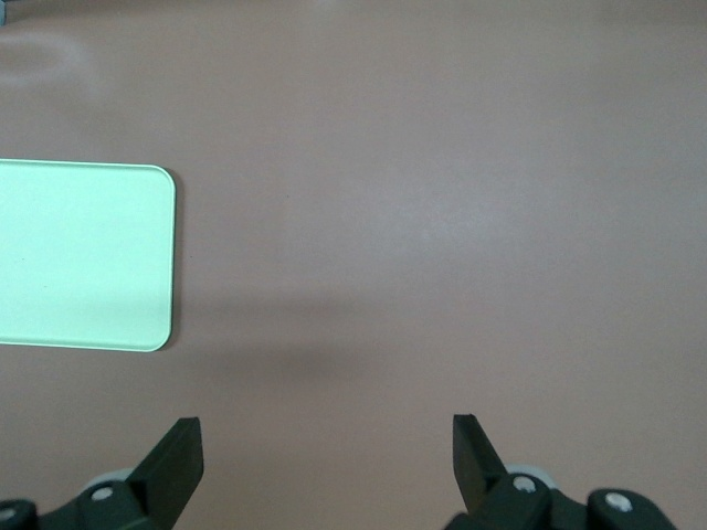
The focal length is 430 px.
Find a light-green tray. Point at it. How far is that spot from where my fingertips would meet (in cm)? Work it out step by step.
Where the fingertips would meet: pixel (328, 422), depth ≈ 16.4 cm
Light-green tray: pixel (86, 229), depth ≈ 61.0 cm
Ahead = object depth - fingertip depth = 61.0 - 16.4 = 44.6 cm
Right of the fingertips ≈ -37.7 cm
Down from the fingertips ≈ -11.4 cm
Distance = sqrt(ahead^2 + right^2 + down^2) = sqrt(44.6^2 + (-37.7)^2 + (-11.4)^2) = 59.5 cm
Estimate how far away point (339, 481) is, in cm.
61.4
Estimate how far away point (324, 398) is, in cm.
61.0
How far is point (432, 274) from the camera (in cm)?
59.9
